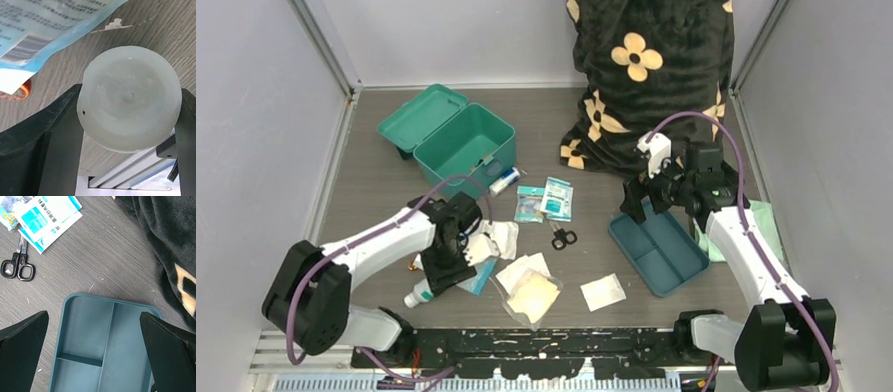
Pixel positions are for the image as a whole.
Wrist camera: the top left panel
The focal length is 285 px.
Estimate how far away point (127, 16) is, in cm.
14.4
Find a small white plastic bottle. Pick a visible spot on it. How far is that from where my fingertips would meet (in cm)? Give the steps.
Where the fingertips would meet: at (127, 90), depth ≈ 14.9 cm
Small white plastic bottle: at (130, 93), depth ≈ 13.0 cm
Forward = object depth - fingertip depth = 13.0 - 14.9 = -1.9 cm
Right of the fingertips ≈ 0.2 cm
Down from the fingertips ≈ -0.1 cm
Straight-line distance = sqrt(forward^2 + right^2 + down^2) = sqrt((-1.9)^2 + 0.2^2 + (-0.1)^2) = 1.9 cm
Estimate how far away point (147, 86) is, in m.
0.130
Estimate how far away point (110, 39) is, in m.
0.159
